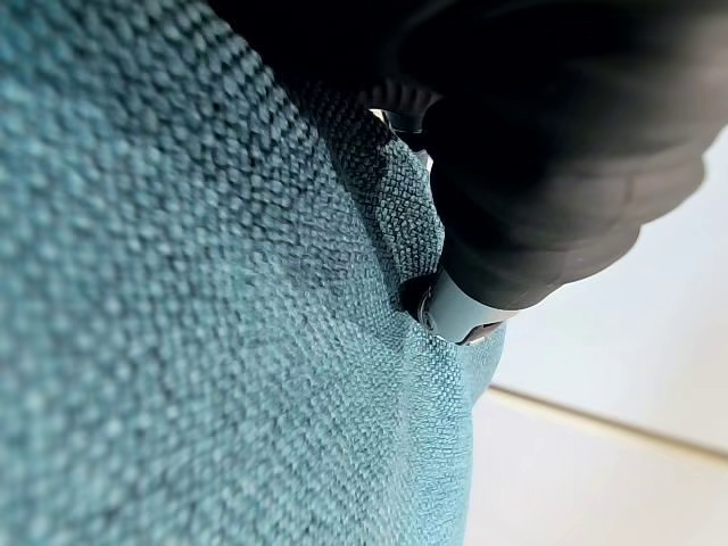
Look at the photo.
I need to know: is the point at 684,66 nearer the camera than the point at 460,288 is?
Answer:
Yes.
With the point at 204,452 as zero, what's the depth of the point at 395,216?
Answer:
35 mm.
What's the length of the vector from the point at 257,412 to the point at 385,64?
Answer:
70 mm.
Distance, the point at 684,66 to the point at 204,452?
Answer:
87 mm.
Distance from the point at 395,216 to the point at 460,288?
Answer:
30 mm.
